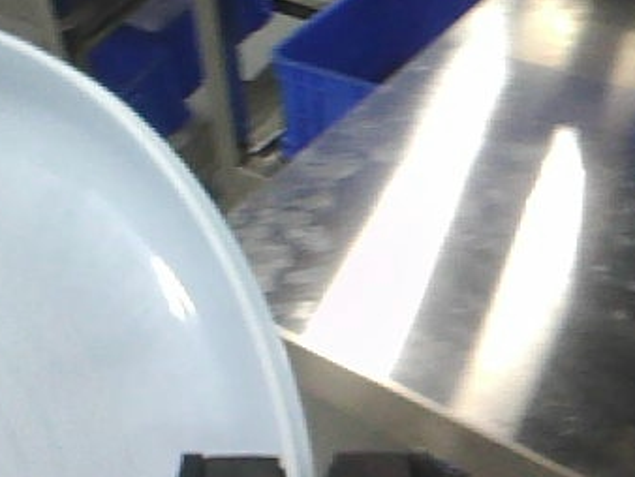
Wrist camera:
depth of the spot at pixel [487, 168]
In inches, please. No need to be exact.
Somewhere near 24 inches.
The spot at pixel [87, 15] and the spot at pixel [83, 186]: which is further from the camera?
The spot at pixel [87, 15] lies farther out.
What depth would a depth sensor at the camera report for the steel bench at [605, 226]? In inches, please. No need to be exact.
The camera is 22 inches from the steel bench at [605, 226].
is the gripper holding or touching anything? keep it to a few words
maybe the pale round-edged object, hard to tell
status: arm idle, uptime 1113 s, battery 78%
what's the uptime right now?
the uptime is 1113 s.
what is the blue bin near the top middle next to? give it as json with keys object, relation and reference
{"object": "blue bin", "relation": "next to", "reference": "shiny metal surface"}
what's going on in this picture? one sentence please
a big pale, smooth round-edged object fills the left side in front of a shiny metal surface, with blue plastic bins in the background.
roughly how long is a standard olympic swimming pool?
an olympic swimming pool is 50 metres long.
